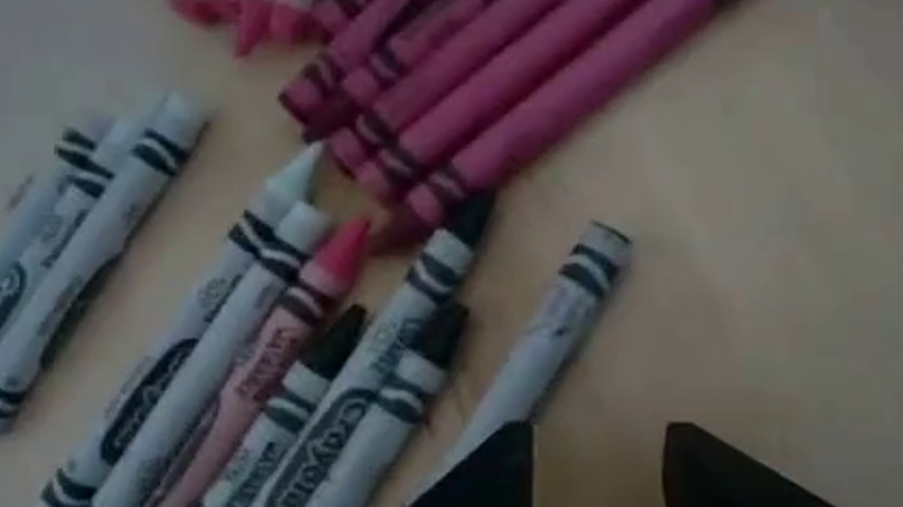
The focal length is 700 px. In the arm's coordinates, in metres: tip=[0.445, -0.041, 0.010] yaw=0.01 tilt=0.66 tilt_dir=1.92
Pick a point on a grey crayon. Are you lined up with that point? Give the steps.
Grey crayon: at (70, 490)
Spot straight below the gripper: (613, 461)
Offset right in the image ~ -0.101 m
Offset up in the image ~ -0.004 m
Image right, in the arm's axes = (cos(yaw), sin(yaw)) = (cos(0.01), sin(0.01)) = (1.000, 0.010)
Image up, in the arm's axes = (-sin(yaw), cos(yaw)) = (-0.010, 1.000)
Move = offset right * image right + offset up * image up = -0.101 * (1.000, 0.010) + (-0.004) * (-0.010, 1.000) = (-0.101, -0.005) m
Target = tip + move = (0.445, -0.041) + (-0.101, -0.005) = (0.344, -0.046) m
Length of the move = sqrt((-0.101)**2 + (-0.005)**2) = 0.101 m
Lined up (within 0.02 m)? 0.101 >= 0.02, so no
